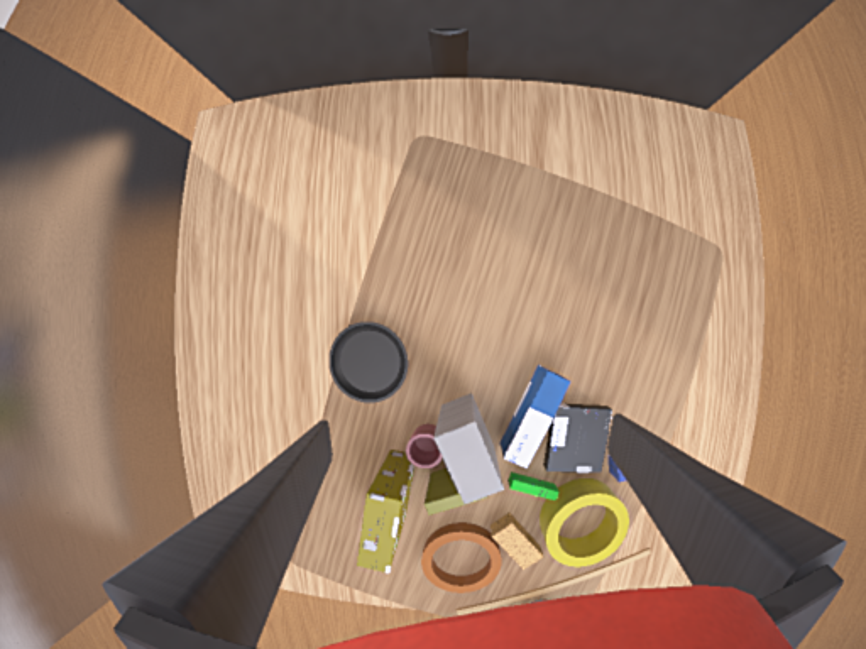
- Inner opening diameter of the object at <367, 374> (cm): 8.7 cm
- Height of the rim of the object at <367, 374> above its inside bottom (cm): 1.1 cm
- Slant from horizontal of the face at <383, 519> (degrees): 0 deg
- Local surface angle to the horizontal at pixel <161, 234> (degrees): 90 deg
